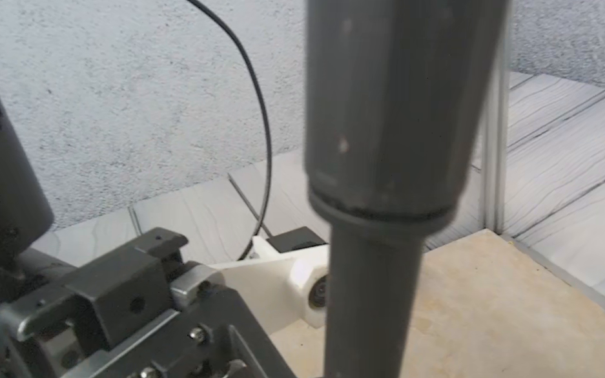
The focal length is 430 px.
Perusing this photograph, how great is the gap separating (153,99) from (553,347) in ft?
1.87

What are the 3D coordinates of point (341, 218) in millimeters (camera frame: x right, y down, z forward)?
(6, 4, 63)

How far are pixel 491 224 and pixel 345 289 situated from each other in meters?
0.78

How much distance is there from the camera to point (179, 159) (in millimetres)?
603

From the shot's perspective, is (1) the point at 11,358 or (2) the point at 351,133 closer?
(2) the point at 351,133

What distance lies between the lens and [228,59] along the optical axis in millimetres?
585

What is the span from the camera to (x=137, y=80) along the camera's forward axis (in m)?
0.56

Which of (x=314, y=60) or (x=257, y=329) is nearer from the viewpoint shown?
(x=314, y=60)

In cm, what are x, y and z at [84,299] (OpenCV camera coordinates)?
(-7.1, 3.5, 15.0)

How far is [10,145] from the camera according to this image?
0.19 metres

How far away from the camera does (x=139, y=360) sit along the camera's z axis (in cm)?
14.5

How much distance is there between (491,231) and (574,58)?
297mm

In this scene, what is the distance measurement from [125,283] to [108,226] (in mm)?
480

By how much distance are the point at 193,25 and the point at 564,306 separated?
0.58 meters

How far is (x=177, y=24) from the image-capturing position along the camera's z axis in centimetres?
55.8

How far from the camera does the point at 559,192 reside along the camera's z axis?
2.038 ft

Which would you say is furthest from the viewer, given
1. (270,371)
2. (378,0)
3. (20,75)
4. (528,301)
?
(528,301)

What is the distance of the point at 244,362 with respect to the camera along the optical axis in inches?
6.27

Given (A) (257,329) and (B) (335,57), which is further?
(A) (257,329)

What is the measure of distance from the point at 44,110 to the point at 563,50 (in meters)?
0.63

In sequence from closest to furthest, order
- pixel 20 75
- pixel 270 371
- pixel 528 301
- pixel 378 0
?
pixel 378 0 → pixel 270 371 → pixel 20 75 → pixel 528 301

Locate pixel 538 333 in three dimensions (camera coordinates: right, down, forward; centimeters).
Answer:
(31.7, 17.8, 52.2)

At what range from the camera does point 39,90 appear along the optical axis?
53.6 centimetres
